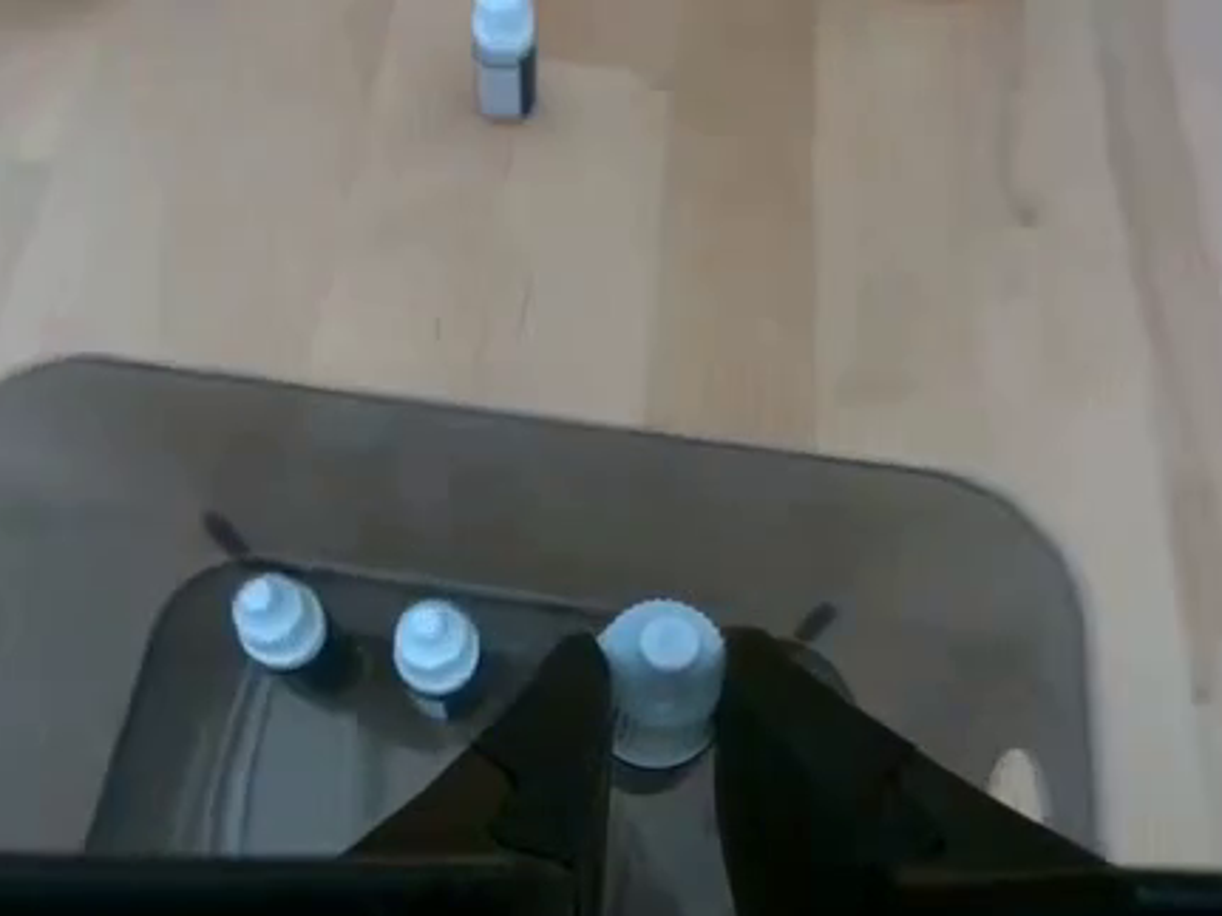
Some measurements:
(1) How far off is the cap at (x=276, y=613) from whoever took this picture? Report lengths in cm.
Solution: It's about 19cm away.
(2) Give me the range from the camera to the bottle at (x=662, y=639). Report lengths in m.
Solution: About 0.10m.
